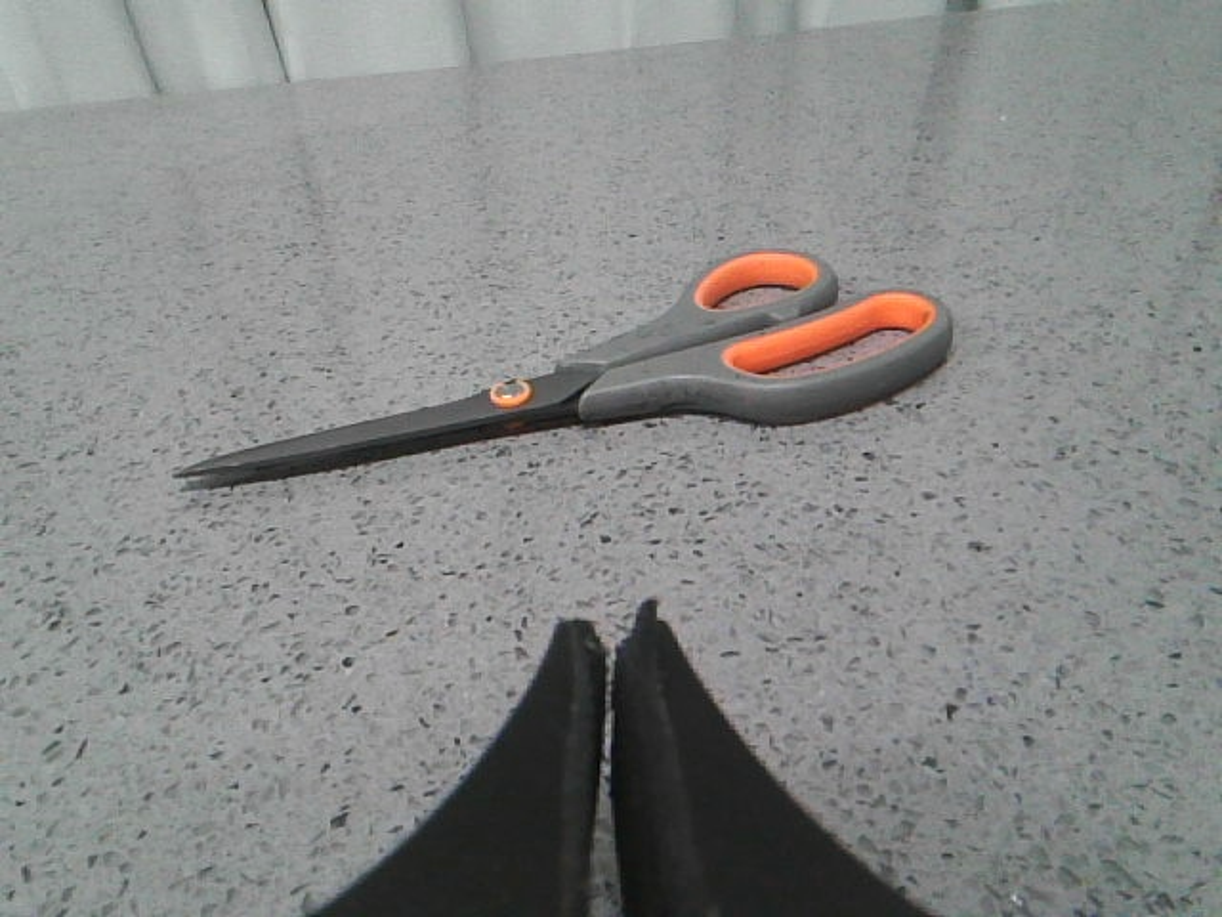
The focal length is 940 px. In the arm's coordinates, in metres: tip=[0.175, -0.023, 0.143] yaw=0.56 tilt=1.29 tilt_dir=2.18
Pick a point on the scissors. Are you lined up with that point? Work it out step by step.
Scissors: pixel (650, 363)
Going straight down, the gripper lands at: (640, 862)
Offset right in the image ≈ 0.006 m
Offset up in the image ≈ 0.128 m
Image right, in the arm's axes = (cos(yaw), sin(yaw)) = (cos(0.56), sin(0.56)) = (0.847, 0.531)
Image up, in the arm's axes = (-sin(yaw), cos(yaw)) = (-0.531, 0.847)
Move = offset right × image right + offset up × image up = 0.006 × (0.847, 0.531) + 0.128 × (-0.531, 0.847) = (-0.063, 0.112) m
Goal = tip + move = (0.175, -0.023) + (-0.063, 0.112) = (0.112, 0.089) m
Length of the move = √((-0.063)² + 0.112²) = 0.129 m
Lined up (within 0.02 m)? 0.129 ≥ 0.02, so no
